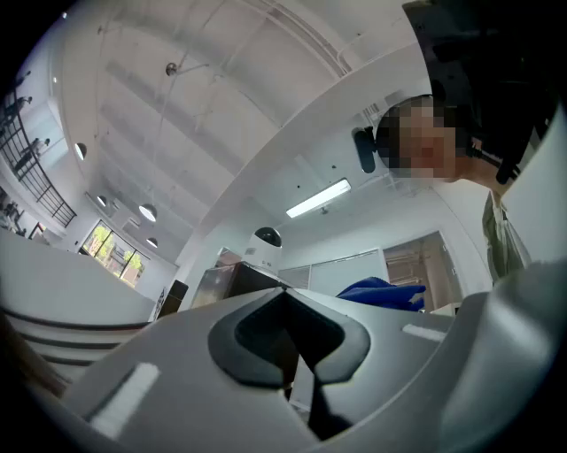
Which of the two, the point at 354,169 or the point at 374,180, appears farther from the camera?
the point at 354,169

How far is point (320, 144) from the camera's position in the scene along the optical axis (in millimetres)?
2161

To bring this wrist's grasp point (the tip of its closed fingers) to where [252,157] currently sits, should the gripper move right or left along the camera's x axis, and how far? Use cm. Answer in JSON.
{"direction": "left", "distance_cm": 25.1}

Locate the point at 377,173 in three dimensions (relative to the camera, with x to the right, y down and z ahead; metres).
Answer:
(1.851, -1.016, 2.244)

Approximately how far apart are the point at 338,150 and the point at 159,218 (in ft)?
17.98

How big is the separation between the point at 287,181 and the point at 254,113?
152.1 cm

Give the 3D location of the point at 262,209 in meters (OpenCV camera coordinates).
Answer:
(-0.619, -0.455, 3.801)

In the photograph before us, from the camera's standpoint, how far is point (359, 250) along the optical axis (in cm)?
221.5

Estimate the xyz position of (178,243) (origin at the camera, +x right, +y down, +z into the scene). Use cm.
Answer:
(-381.3, 68.0, 408.7)

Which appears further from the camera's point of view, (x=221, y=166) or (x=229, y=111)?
(x=221, y=166)

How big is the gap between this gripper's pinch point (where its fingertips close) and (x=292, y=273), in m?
3.02

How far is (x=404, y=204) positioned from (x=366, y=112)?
1768 millimetres

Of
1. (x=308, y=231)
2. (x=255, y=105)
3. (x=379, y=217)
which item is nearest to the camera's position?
(x=255, y=105)

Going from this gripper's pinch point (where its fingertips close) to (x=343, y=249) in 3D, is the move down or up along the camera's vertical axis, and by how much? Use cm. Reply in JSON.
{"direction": "down", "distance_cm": 41.7}

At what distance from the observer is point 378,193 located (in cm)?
247.7

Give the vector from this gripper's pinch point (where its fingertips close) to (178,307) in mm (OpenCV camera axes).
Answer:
(-953, 687, 792)

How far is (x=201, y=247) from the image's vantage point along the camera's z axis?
248.1cm

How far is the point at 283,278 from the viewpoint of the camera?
3042 mm

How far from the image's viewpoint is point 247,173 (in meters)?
1.09

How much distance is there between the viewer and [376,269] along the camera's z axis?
5.860 ft

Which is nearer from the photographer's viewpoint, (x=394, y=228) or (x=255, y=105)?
(x=255, y=105)

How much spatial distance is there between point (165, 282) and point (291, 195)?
5.27 metres

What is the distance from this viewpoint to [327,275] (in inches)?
92.29

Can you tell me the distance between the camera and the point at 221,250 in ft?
8.89

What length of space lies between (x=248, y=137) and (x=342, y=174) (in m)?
1.94

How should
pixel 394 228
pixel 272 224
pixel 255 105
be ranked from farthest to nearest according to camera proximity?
pixel 272 224 → pixel 394 228 → pixel 255 105

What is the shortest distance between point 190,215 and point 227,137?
277.9 centimetres
